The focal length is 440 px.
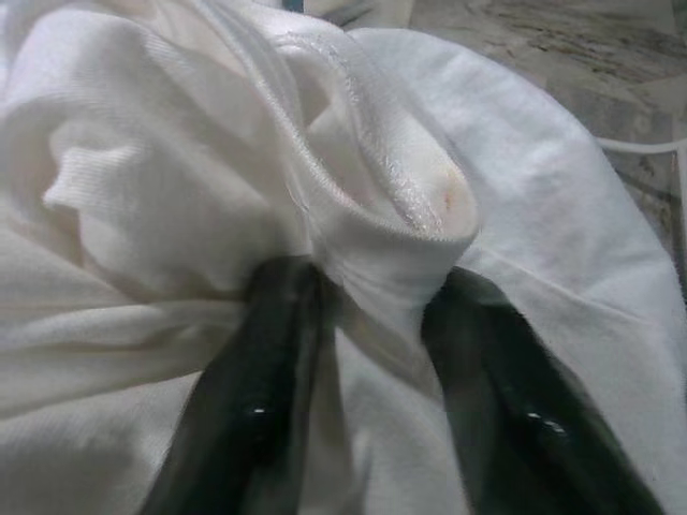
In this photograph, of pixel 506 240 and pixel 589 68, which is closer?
pixel 506 240

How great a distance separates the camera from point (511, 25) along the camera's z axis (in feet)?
3.27

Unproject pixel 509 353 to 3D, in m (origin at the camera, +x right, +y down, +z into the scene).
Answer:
(0.024, 0.014, 0.065)

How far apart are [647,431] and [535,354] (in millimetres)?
51

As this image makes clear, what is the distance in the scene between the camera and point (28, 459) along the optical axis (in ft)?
0.20

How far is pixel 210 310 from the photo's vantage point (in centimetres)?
8.6

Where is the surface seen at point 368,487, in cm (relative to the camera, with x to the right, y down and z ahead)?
(0.4, 4.5, 8.5)

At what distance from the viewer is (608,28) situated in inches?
40.29

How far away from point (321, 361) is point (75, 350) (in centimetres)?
4.4

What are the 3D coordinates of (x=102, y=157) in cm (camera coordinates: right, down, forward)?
(-4.0, -1.6, 7.0)

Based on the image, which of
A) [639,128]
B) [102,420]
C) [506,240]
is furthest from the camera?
[639,128]

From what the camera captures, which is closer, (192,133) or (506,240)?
(192,133)

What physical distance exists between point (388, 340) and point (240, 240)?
0.04 m

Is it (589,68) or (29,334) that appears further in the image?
(589,68)

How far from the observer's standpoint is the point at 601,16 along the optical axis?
3.402 feet

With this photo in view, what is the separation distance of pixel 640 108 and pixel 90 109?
1.14m

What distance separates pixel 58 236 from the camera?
0.08 metres

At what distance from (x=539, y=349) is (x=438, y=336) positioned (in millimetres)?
21

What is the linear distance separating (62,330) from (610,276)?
0.404ft

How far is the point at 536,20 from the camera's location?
39.79 inches

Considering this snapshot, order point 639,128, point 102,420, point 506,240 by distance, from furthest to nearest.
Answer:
1. point 639,128
2. point 506,240
3. point 102,420

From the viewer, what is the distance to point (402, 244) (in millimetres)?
71

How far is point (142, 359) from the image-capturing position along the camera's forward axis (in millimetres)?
78
